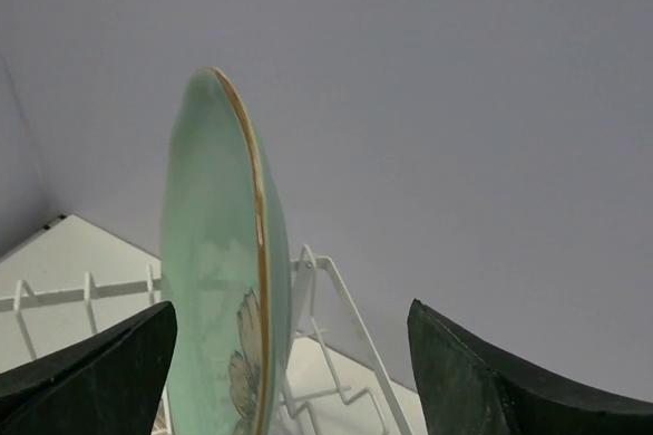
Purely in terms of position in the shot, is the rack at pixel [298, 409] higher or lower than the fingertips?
lower
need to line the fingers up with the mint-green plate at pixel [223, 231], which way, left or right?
left
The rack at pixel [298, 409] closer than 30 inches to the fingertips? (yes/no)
yes
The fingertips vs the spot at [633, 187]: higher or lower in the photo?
lower
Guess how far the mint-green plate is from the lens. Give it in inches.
about 7.9 inches
